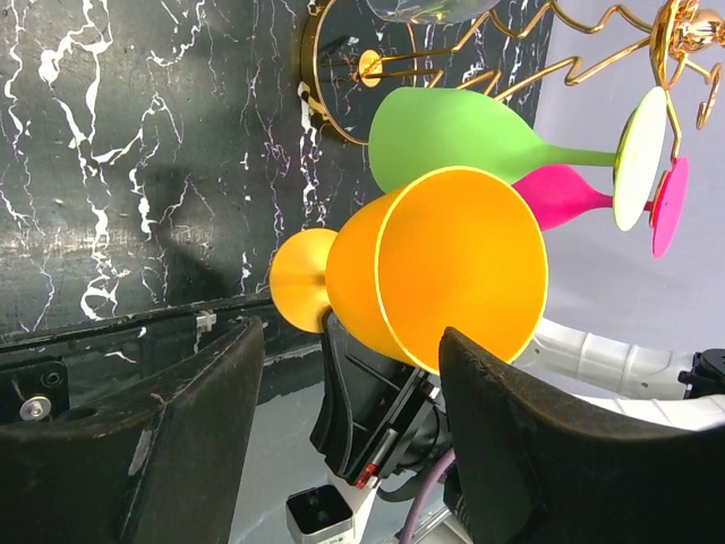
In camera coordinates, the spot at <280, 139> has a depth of 43 cm.
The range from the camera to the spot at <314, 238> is 31 cm.
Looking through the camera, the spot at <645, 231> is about 73 cm away.
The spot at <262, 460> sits 53 cm from the camera.
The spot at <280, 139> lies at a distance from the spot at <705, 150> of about 65 cm.
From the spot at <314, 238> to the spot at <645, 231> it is 66 cm.
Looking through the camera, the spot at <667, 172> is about 31 cm away.
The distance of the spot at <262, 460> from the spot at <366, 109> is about 42 cm.
